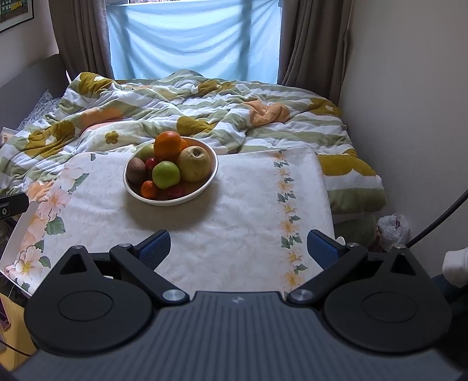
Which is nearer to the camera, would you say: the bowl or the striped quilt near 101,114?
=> The bowl
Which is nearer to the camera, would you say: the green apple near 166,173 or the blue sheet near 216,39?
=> The green apple
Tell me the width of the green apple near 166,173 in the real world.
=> Roughly 5.2 cm
